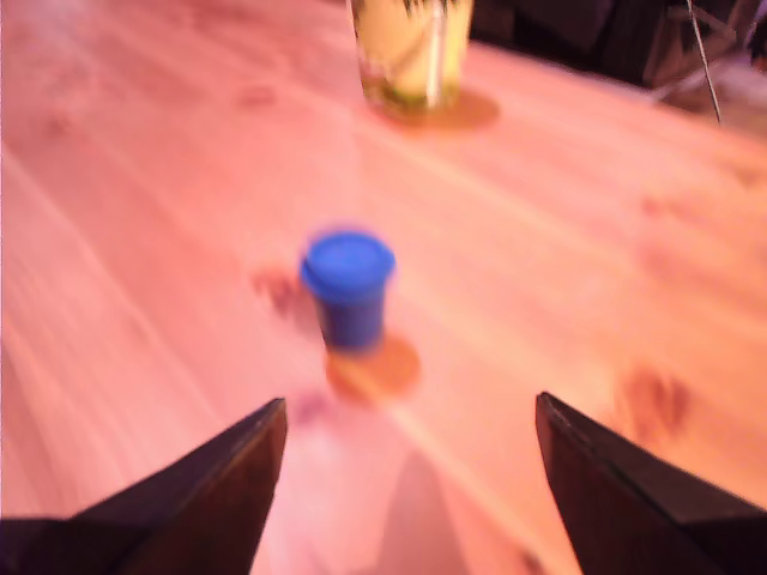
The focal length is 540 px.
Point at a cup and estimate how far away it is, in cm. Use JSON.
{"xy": [348, 266], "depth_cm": 19.3}
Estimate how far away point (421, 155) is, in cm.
33.7
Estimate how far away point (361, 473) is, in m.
0.178
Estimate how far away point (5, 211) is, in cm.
29.5
